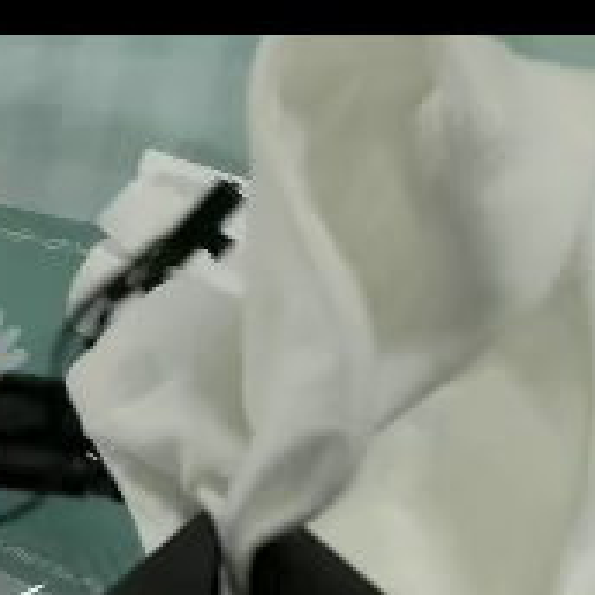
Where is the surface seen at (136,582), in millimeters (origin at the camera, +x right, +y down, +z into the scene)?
(-29, 52, 140)

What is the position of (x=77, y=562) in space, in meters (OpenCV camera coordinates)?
(-0.158, 0.191, 0.549)

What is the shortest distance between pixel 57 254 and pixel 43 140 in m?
0.086

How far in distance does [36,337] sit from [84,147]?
0.144m

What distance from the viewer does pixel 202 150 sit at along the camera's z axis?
1.766 feet

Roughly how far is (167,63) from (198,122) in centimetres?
4.6

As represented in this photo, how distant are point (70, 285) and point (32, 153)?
0.107m

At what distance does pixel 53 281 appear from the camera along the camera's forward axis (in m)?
0.577

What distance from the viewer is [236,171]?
0.526 metres

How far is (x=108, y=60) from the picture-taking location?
1.865 feet

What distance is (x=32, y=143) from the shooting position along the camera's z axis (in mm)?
593

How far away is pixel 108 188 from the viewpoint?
56.6 cm

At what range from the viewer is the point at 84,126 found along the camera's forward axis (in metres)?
0.574

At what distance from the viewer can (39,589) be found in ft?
1.829

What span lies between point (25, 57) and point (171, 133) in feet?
0.484

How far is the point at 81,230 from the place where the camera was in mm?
571

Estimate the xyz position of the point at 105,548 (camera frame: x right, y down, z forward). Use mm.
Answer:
(-136, 177, 540)

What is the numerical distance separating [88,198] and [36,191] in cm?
4.9
